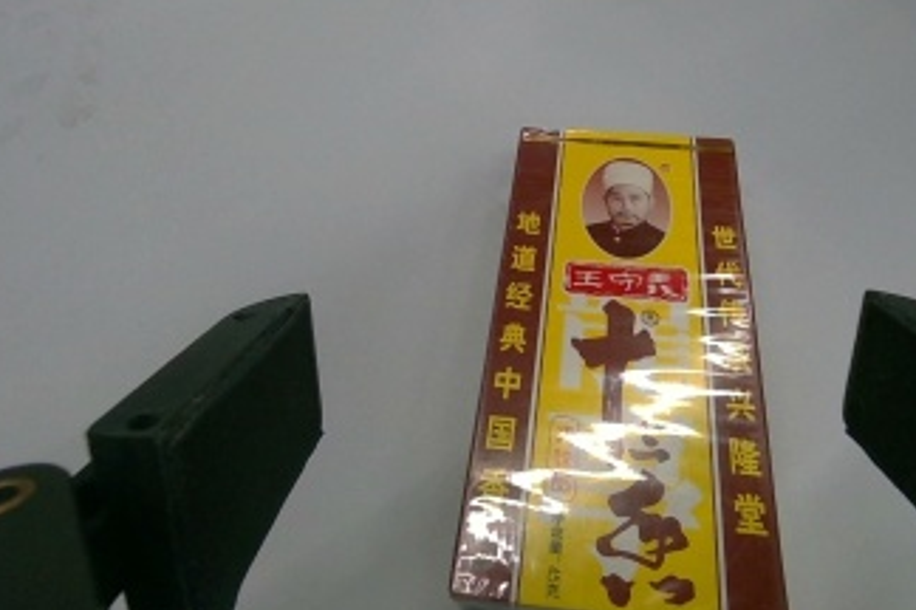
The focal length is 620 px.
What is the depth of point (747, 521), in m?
0.111
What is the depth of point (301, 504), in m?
0.137
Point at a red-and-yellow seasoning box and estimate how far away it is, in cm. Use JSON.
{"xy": [620, 506], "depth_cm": 11.3}
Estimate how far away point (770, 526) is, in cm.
11.0
